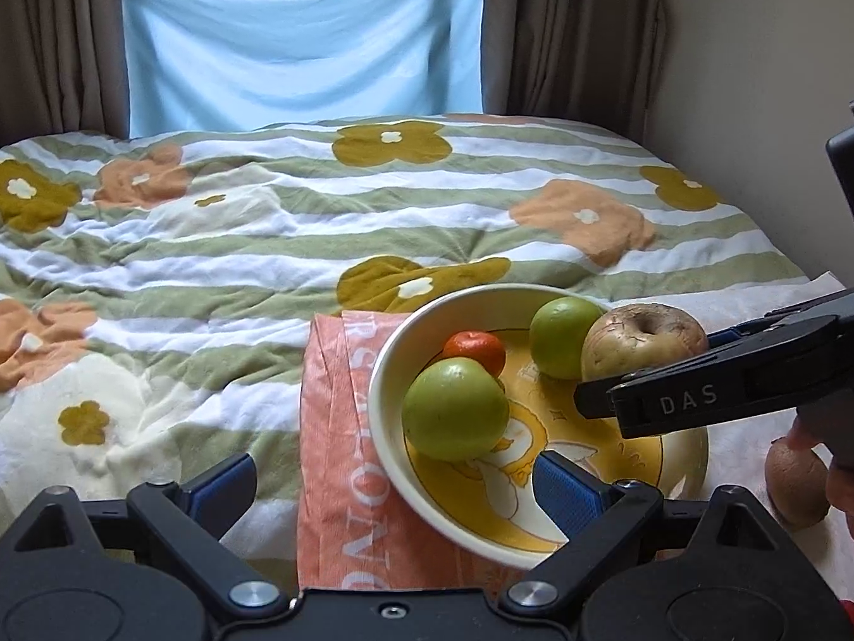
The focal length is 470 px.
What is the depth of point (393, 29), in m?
1.24
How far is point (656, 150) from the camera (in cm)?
129.3
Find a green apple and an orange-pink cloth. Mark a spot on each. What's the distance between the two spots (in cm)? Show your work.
Green apple: pixel (455, 409), depth ≈ 23.2 cm
Orange-pink cloth: pixel (334, 450), depth ≈ 25.7 cm
Difference across the image ≈ 6.8 cm
Depth difference = 25.7 - 23.2 = 2.5 cm
Total distance = sqrt(difference across the image^2 + depth difference^2) = sqrt(6.8^2 + 2.5^2) = 7.2 cm
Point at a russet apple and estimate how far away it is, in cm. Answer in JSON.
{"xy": [644, 336], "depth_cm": 20.6}
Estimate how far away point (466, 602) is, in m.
0.06
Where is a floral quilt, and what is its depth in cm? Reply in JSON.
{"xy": [214, 241], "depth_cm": 77.1}
